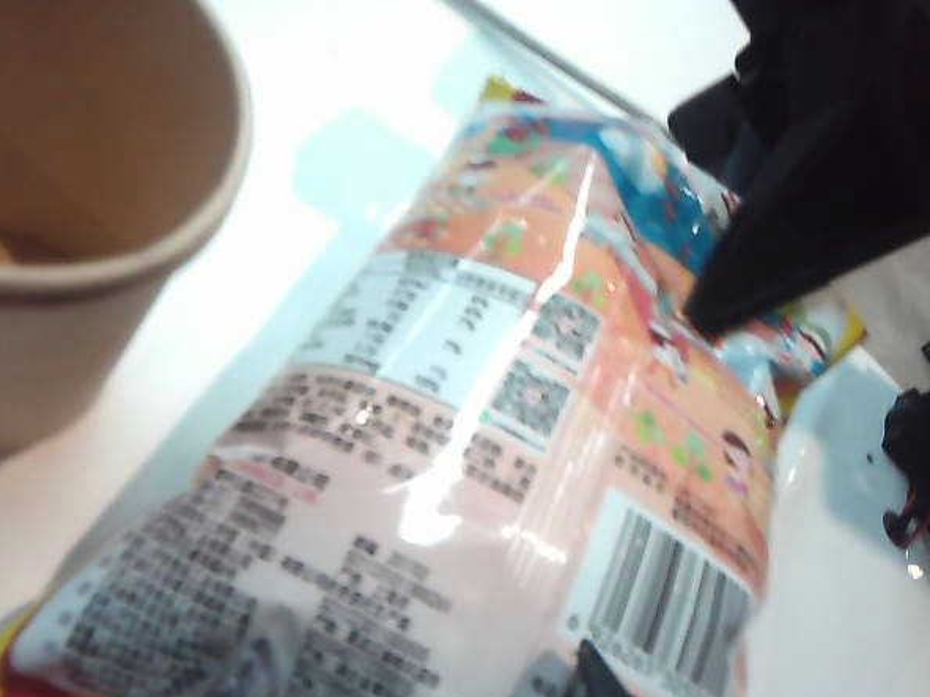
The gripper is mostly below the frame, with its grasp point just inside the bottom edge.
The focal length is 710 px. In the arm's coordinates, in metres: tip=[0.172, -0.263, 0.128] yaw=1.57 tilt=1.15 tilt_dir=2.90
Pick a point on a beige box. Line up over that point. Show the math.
Beige box: pixel (84, 189)
Where the gripper would land: (420, 665)
Gap right in the image ~ -0.069 m
Gap up in the image ~ 0.102 m
Image right, in the arm's axes = (cos(yaw), sin(yaw)) = (cos(1.57), sin(1.57)) = (0.001, 1.000)
Image up, in the arm's axes = (-sin(yaw), cos(yaw)) = (-1.000, 0.001)
Move = gap right * image right + gap up * image up = -0.069 * (0.001, 1.000) + 0.102 * (-1.000, 0.001) = (-0.102, -0.069) m
Goal = tip + move = (0.172, -0.263) + (-0.102, -0.069) = (0.070, -0.332) m
Distance to move = sqrt((-0.102)**2 + (-0.069)**2) = 0.123 m
Lined up to begin with (within 0.02 m)? 0.123 >= 0.02, so no
